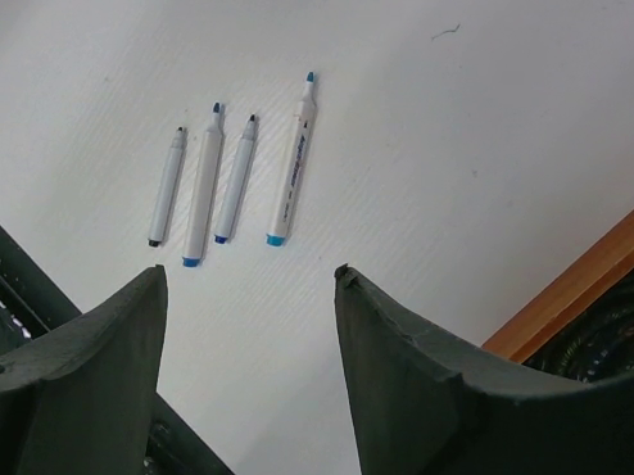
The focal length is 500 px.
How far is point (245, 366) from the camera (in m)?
0.338
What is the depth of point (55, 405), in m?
0.065
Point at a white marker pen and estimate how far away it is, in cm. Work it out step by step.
Location: (212, 138)
Edges: (191, 266), (218, 102)
Apparent size = √((218 - 191)² + (266 - 102)²) = 166 px
Physical size ≈ 11.1 cm
Depth = focal length × physical size / apparent size = 500 × 11.1 / 166 = 33.4 cm
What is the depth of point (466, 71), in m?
0.286
